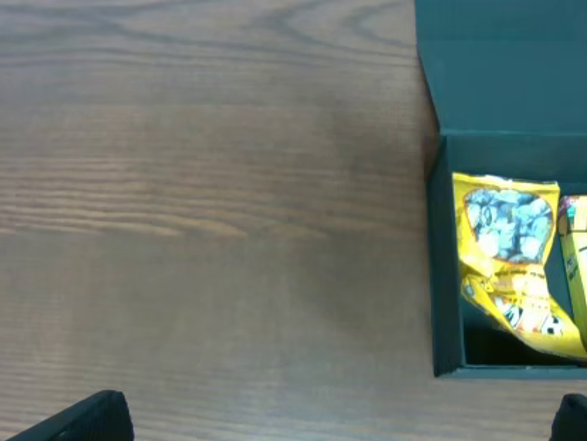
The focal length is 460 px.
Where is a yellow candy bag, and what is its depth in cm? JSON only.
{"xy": [505, 207], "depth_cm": 38.5}
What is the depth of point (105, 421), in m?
0.09
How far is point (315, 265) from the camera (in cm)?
40.9
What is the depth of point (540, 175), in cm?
40.9
